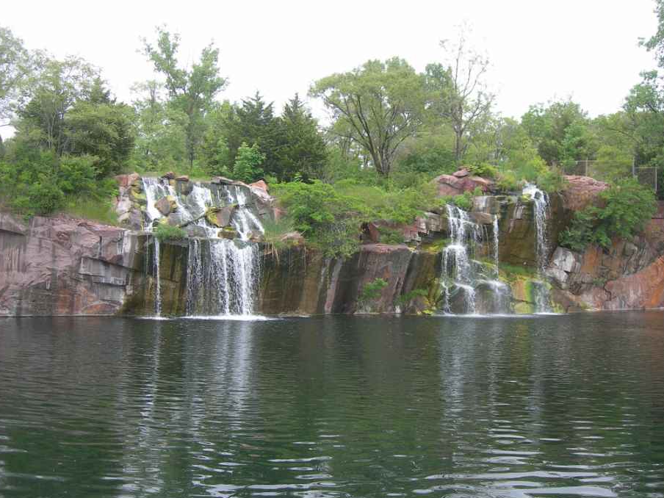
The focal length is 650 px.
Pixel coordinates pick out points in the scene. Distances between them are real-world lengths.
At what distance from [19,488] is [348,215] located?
30.9 m

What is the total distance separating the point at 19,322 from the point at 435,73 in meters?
59.1

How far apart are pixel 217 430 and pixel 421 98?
44871 mm

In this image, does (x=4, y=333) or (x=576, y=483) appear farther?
(x=4, y=333)

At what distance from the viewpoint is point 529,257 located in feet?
138

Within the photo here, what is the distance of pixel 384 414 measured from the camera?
38.4 feet

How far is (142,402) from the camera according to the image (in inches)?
485

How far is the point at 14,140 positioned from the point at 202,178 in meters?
11.1

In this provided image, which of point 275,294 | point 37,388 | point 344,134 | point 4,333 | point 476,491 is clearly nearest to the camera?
point 476,491

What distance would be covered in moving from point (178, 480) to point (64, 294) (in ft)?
83.7

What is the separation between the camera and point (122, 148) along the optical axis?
4018 centimetres

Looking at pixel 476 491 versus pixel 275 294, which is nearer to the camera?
pixel 476 491

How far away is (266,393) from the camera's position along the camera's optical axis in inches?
529

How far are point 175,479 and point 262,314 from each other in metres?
27.0

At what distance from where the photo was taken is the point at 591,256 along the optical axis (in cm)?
4414

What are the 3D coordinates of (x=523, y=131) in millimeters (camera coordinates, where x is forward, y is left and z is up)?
(70248, -20821, 12829)

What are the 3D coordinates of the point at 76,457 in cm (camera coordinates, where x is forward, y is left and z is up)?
(880, 349, -285)

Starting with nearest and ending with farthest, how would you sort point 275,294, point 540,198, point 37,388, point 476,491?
point 476,491 → point 37,388 → point 275,294 → point 540,198

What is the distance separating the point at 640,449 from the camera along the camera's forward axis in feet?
31.4

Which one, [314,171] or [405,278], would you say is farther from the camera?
[314,171]

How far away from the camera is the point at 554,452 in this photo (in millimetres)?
9476

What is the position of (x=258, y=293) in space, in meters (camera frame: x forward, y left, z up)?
(34.72, 3.97, -2.39)

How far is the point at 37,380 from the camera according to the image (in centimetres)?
1406
